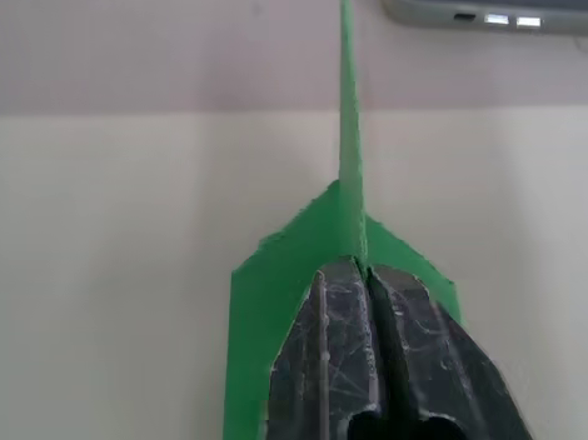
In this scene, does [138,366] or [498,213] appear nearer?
[138,366]

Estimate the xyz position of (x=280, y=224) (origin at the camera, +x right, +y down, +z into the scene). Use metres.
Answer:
(-0.004, 0.001, 0.140)

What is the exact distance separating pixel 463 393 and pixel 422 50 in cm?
14.6

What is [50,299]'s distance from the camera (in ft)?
0.425

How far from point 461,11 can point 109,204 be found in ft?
0.443

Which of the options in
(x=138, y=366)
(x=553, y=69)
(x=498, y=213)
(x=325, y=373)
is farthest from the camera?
(x=553, y=69)

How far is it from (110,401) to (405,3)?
15.2cm

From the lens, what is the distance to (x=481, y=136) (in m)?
0.160

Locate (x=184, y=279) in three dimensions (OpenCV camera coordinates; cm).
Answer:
(-2.9, 1.6, 13.2)

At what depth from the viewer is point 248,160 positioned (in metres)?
0.150

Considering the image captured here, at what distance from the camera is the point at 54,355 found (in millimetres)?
123

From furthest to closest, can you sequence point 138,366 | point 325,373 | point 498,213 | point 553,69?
point 553,69 → point 498,213 → point 138,366 → point 325,373

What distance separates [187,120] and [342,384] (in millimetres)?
117

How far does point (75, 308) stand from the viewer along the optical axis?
129 millimetres

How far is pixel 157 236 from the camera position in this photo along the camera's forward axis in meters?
0.138

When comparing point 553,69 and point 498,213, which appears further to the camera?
point 553,69

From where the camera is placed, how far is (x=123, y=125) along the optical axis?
0.155m

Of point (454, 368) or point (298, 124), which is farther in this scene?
point (298, 124)

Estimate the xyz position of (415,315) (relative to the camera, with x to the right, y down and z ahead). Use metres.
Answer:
(0.018, 0.014, 0.070)

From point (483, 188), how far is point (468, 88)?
0.042 m

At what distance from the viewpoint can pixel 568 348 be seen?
12.9 centimetres

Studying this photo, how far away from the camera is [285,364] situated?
0.215ft

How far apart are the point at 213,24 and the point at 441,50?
0.272 feet
